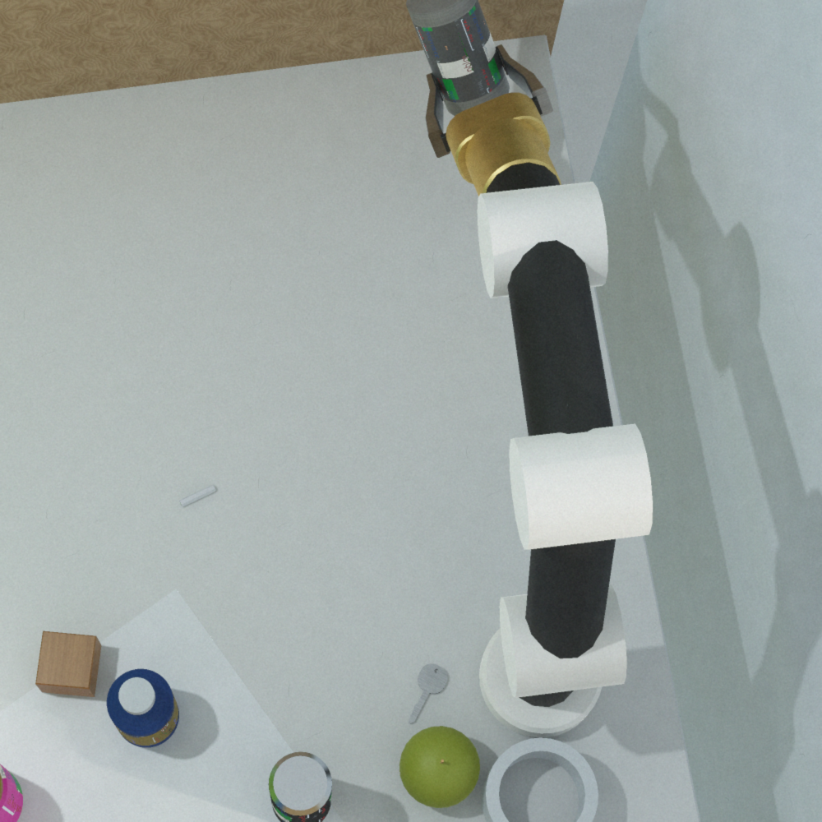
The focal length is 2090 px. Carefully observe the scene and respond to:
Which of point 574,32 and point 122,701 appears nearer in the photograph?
point 122,701

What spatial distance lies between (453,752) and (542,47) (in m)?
0.722

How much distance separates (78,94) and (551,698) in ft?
2.490

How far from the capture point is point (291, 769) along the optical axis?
1742 millimetres

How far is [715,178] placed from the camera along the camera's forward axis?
1.930m

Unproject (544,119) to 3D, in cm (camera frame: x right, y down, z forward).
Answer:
(13.3, -28.9, 207.0)

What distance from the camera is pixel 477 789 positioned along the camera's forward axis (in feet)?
6.160

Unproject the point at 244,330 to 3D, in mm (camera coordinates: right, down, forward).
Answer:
(-159, -77, 1993)

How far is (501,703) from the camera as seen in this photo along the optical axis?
1.866 meters

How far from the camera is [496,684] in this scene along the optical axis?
1.870 metres

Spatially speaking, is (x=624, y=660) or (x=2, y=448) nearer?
(x=624, y=660)

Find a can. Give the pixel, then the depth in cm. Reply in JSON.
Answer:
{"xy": [300, 788], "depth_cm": 173.8}

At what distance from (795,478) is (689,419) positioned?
388 mm

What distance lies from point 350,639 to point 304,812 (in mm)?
219

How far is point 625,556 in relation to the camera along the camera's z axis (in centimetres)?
194.5

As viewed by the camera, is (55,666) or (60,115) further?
(60,115)

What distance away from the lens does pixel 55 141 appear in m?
2.040

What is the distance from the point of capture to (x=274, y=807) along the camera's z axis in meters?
1.796
